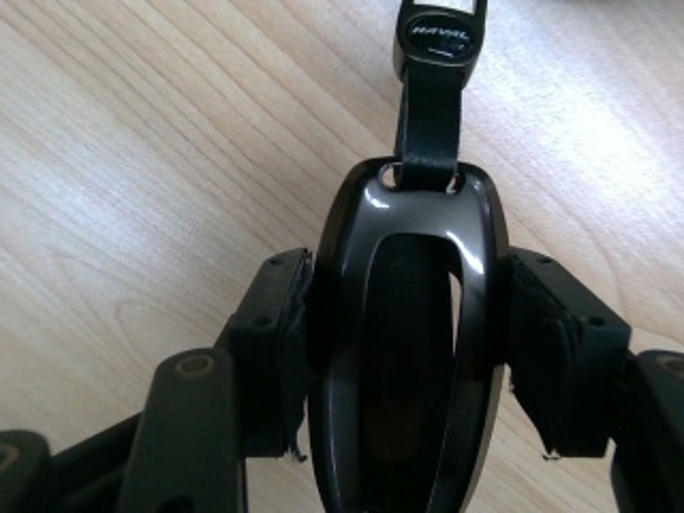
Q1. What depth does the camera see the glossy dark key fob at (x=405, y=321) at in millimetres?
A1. About 86mm

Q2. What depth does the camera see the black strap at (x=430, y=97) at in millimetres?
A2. About 86mm

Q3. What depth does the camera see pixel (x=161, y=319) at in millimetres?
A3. About 179mm

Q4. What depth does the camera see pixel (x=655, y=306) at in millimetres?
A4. About 160mm

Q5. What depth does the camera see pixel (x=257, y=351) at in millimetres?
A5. About 72mm

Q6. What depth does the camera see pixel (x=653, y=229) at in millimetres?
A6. About 154mm

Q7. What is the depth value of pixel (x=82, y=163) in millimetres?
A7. About 167mm

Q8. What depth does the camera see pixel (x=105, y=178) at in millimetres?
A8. About 168mm

